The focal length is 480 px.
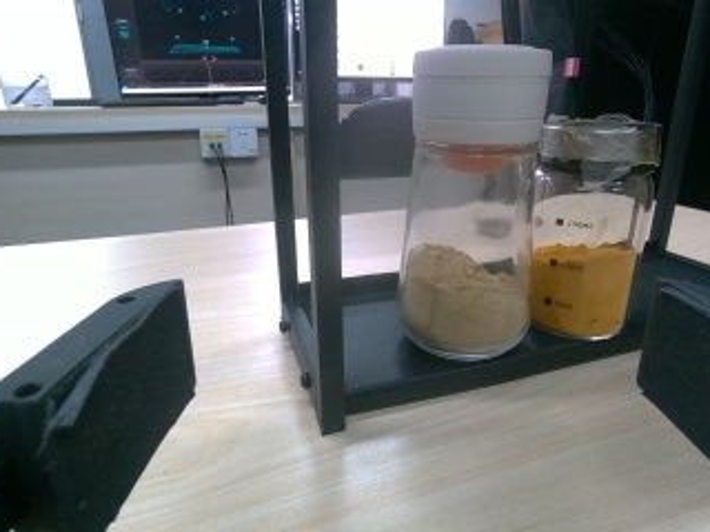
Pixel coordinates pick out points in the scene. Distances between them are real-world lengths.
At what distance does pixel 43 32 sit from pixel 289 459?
139.53 inches

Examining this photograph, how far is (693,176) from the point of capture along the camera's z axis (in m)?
1.34

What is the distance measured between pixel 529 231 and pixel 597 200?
0.135 feet

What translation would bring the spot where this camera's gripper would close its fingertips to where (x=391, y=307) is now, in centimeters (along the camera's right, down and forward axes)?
(1.0, 1.7, 18.2)

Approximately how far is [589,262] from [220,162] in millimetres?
1404

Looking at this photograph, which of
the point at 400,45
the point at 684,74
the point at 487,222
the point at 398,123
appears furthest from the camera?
the point at 400,45

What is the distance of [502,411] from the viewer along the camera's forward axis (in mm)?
207

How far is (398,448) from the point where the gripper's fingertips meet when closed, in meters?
0.10

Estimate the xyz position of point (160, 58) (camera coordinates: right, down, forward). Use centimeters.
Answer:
(-66.3, -70.9, 166.6)

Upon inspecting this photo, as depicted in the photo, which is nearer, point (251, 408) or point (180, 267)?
point (251, 408)

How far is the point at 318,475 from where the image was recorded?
17.2 cm

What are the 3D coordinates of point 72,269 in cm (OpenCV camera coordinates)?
(-23.1, 0.3, 40.0)

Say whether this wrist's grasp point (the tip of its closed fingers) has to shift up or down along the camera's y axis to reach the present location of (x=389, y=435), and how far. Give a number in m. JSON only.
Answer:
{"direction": "down", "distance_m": 0.060}

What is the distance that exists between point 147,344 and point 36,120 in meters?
1.52

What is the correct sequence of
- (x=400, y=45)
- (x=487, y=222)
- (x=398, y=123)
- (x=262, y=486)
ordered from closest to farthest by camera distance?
(x=262, y=486)
(x=487, y=222)
(x=398, y=123)
(x=400, y=45)

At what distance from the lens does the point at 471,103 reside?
188 mm

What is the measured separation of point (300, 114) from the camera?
5.024ft

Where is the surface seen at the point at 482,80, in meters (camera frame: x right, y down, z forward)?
(0.049, -0.071, 0.185)

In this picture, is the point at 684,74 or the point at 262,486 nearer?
the point at 262,486

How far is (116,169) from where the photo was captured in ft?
4.61

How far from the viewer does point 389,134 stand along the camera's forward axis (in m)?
1.02

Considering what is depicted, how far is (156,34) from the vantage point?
5.379 ft

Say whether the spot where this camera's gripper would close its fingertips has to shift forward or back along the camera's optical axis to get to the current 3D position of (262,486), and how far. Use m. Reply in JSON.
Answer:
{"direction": "forward", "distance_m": 0.055}

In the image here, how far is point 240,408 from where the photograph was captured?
211 millimetres

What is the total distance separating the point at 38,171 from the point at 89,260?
1146mm

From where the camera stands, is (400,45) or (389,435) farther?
(400,45)

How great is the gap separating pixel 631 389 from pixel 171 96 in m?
1.80
